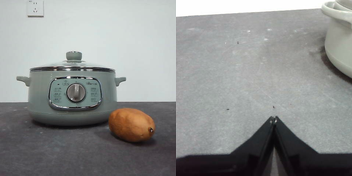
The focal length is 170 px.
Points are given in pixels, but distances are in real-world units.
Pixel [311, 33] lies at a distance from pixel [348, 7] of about 23.2 cm.
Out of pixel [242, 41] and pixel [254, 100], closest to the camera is pixel [254, 100].
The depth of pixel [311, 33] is 47.2 cm.
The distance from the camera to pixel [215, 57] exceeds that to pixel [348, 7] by 14.9 cm.
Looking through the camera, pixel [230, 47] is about 42.8 cm away.
